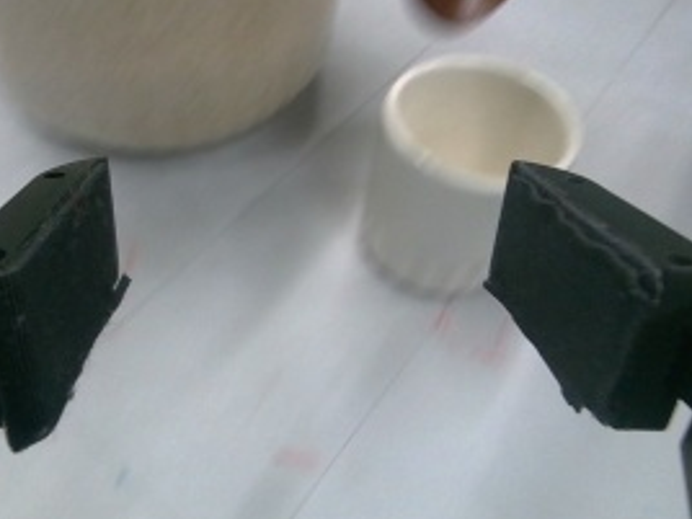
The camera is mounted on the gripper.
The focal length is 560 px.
Input: Depth-wise, the spot at (x=649, y=73) or the spot at (x=254, y=388): which comes first?
Output: the spot at (x=254, y=388)
Input: I'd like the distance from the camera to the spot at (x=504, y=254). Roughly is fine.
Output: 0.11 metres
Input: Tell me if the spot at (x=143, y=120) is farther away than the spot at (x=1, y=447). True or false?
Output: true
Input: The spot at (x=623, y=78) — depth? Roughly is fine.
Output: 0.33 metres
Input: Depth of the spot at (x=215, y=396) from the viewer? Roughly is fine.
Output: 0.20 metres
Input: Estimate, in the real 3D scene, the distance from the spot at (x=623, y=78) to the spot at (x=215, y=396). Roughly is fine.
Output: 0.28 metres
Input: How far do you reckon the spot at (x=143, y=120) is from the spot at (x=504, y=254)? Roughly is fine.
Output: 0.16 metres
